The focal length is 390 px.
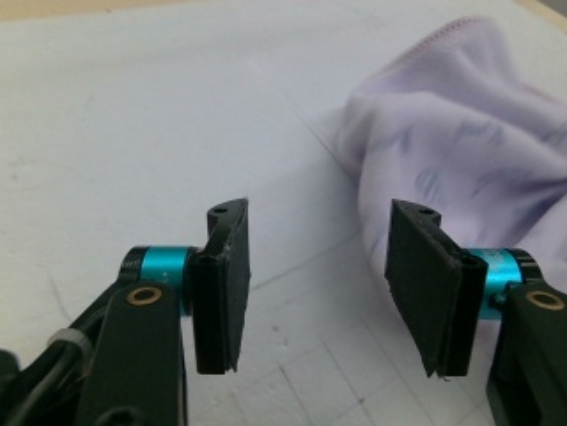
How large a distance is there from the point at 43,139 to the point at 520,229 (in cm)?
23.9

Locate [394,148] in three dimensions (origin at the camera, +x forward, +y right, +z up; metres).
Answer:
(0.173, 0.050, 0.029)

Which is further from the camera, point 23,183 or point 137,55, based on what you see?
point 137,55

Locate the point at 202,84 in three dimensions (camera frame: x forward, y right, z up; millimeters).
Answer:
(233, -49, 78)

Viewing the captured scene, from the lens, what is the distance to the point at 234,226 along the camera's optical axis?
9.0cm

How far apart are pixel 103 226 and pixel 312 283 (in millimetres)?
93

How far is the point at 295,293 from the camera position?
0.525 feet

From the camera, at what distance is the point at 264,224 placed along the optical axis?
0.585 feet

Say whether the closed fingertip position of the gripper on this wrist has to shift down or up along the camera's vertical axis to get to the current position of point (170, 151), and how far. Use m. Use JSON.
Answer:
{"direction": "up", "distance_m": 0.039}

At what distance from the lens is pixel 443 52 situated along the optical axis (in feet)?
0.663

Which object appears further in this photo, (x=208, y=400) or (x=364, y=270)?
(x=364, y=270)

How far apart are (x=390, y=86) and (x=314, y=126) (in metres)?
0.047

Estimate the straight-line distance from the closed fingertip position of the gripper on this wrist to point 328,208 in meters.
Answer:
0.079

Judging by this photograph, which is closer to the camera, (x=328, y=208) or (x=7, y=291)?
(x=7, y=291)

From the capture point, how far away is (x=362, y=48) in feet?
0.953

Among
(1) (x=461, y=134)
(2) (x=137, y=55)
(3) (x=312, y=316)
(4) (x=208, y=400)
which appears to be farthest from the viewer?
(2) (x=137, y=55)

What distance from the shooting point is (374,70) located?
0.906ft

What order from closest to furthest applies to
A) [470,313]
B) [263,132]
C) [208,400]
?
[470,313] → [208,400] → [263,132]

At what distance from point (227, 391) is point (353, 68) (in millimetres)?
226

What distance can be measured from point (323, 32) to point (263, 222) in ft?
0.620

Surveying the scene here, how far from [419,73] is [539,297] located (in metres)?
0.167

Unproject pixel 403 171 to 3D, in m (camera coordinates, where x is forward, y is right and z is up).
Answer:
(0.174, 0.054, 0.019)

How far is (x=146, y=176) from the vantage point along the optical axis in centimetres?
18.3

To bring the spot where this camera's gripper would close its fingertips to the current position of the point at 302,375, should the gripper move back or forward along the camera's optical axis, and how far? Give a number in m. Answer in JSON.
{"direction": "forward", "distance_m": 0.027}

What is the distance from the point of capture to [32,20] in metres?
0.244

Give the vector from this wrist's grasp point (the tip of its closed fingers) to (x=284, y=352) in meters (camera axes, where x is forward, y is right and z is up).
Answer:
(0.031, -0.009, -0.045)

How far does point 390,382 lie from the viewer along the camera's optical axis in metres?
0.144
